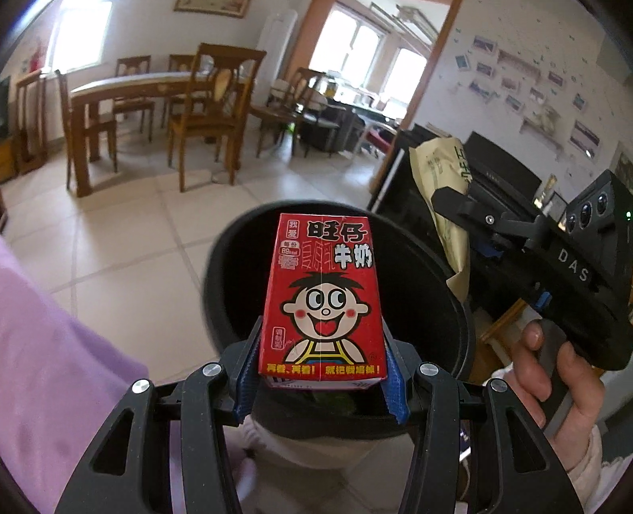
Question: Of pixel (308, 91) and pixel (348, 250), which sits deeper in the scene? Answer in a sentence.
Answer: Pixel (308, 91), it's more distant.

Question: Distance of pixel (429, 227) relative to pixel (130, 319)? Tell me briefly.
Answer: Roughly 58.5 inches in a straight line.

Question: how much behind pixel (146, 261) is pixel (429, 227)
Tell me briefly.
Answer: By about 11.7 inches.

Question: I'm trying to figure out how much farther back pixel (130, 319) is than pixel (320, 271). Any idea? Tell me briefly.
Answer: Estimated 24.3 inches.

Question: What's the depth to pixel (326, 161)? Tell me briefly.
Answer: About 100.8 inches.

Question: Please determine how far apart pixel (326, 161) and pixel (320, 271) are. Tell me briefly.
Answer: Close to 104.8 inches.

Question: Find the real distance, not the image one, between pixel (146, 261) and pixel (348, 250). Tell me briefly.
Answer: approx 45.2 inches

